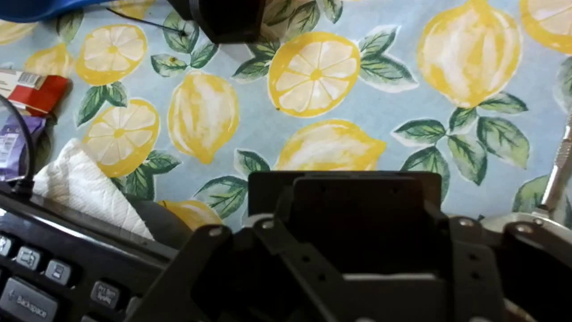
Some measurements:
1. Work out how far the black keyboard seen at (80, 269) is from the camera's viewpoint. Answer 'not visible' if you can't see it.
6.0 inches
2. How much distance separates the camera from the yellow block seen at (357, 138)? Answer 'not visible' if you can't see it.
not visible
